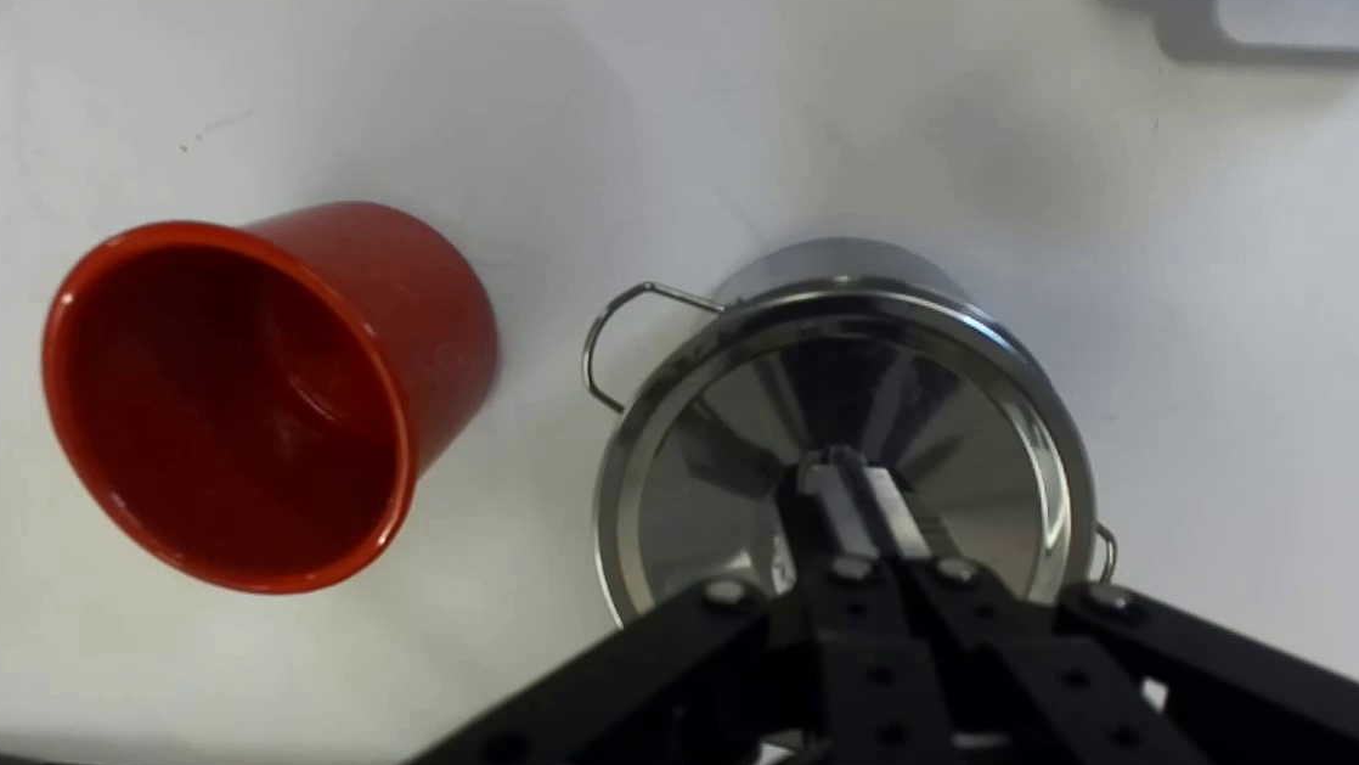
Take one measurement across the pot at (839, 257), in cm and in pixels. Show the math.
Real size ≈ 9.0 cm
Opposite edges: (612, 435), (1068, 413)
Size in pixels = √((1068 − 612)² + (435 − 413)²) = 457 px
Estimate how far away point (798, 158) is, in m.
0.241
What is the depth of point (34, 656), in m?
0.358
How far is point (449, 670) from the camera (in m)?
0.330
